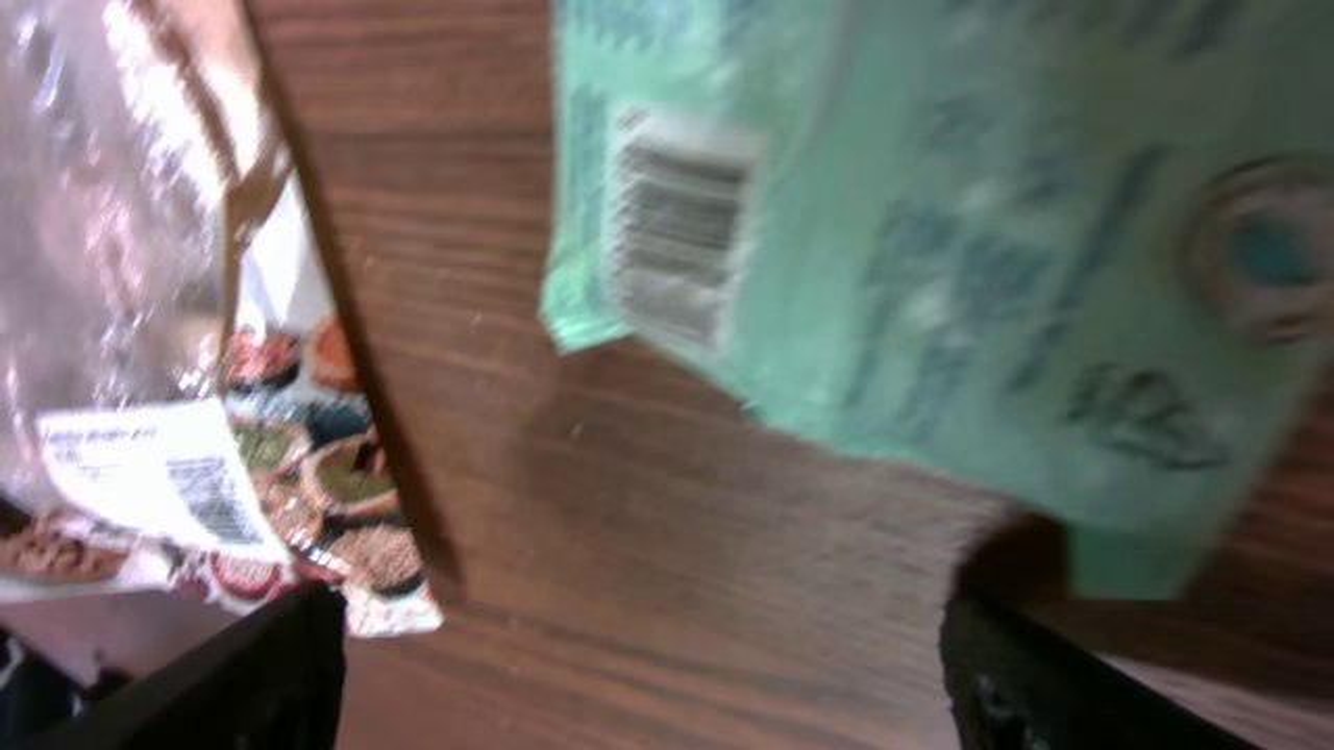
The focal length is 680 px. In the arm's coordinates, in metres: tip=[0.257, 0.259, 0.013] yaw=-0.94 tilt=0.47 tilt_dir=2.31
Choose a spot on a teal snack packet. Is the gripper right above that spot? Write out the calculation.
Teal snack packet: pixel (951, 215)
Spot straight below the gripper: (723, 525)
Offset right in the image ~ 0.026 m
Offset up in the image ~ 0.056 m
Image right, in the arm's axes = (cos(yaw), sin(yaw)) = (cos(-0.94), sin(-0.94)) = (0.590, -0.808)
Image up, in the arm's axes = (-sin(yaw), cos(yaw)) = (0.808, 0.590)
Move = offset right * image right + offset up * image up = 0.026 * (0.590, -0.808) + 0.056 * (0.808, 0.590) = (0.061, 0.012) m
Target = tip + move = (0.257, 0.259) + (0.061, 0.012) = (0.318, 0.271) m
Distance to move = sqrt(0.061**2 + 0.012**2) = 0.062 m
Lined up (within 0.02 m)? 0.062 >= 0.02, so no
